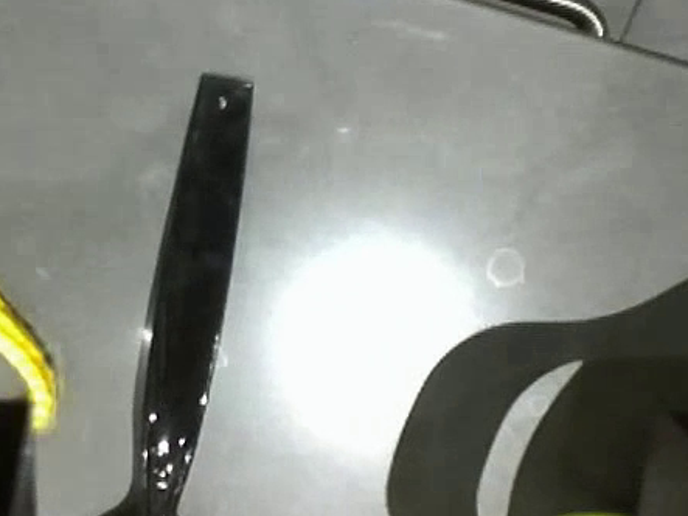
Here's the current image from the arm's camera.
(1) Give me the depth of the surface at (648,440).
Solution: 38.9 cm
(2) What's the camera depth reading for the black spoon seen at (190,313)?
Solution: 36.3 cm
(3) Let me know the depth of the surface at (603,322).
Solution: 37.8 cm
(4) Depth reading at the surface at (454,263)?
Solution: 36.9 cm
(5) How far apart, point to point, are the surface at (314,72) and the black spoon seen at (190,313)?
Solution: 8.4 cm
(6) Depth reading at the surface at (631,213)?
Solution: 37.1 cm
